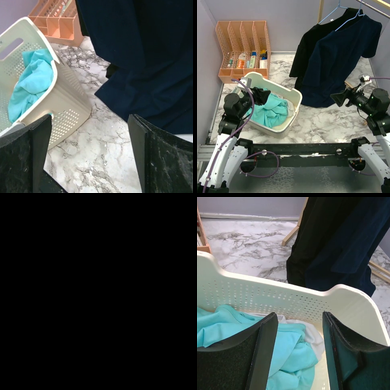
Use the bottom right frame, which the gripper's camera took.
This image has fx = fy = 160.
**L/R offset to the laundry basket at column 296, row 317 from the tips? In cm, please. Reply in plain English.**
I'd say 1.7cm left.

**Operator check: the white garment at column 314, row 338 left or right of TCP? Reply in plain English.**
right

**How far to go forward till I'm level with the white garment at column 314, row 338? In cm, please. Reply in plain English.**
Close to 8.0cm.

